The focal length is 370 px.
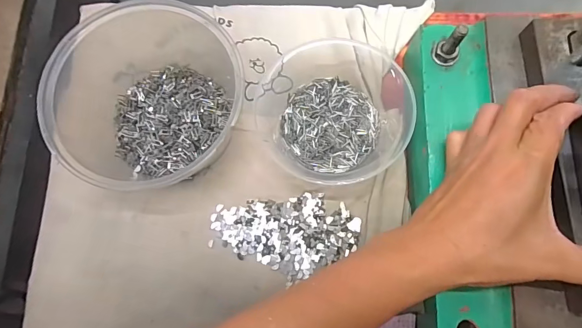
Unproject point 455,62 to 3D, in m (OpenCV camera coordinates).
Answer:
(0.130, -0.080, 0.285)

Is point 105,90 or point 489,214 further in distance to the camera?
point 105,90

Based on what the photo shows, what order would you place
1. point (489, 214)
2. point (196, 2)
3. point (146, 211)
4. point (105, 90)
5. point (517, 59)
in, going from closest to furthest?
1. point (489, 214)
2. point (517, 59)
3. point (146, 211)
4. point (105, 90)
5. point (196, 2)

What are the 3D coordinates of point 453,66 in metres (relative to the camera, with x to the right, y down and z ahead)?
(0.128, -0.076, 0.285)

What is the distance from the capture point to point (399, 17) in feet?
1.154

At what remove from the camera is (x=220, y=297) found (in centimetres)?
30.0

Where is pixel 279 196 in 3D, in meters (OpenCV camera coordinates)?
(-0.010, 0.027, 0.311)

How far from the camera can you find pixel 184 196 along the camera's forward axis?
0.314 metres

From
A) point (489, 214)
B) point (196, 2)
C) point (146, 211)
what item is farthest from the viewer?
point (196, 2)

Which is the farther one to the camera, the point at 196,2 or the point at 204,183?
the point at 196,2

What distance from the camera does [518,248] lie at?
19.9 centimetres

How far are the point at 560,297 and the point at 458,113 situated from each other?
14.0 centimetres

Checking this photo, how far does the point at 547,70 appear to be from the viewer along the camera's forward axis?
25.2cm

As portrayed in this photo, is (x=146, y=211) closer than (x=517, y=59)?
No

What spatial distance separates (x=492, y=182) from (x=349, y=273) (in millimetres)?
97

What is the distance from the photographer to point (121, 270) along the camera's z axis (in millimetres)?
295

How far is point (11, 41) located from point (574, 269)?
0.434 metres

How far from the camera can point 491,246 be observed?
200mm

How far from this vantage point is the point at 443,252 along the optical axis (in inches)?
8.03

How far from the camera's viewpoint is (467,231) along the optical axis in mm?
202

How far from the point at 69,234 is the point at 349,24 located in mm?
306

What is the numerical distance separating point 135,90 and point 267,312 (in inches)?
8.78

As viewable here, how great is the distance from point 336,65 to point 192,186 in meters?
0.169
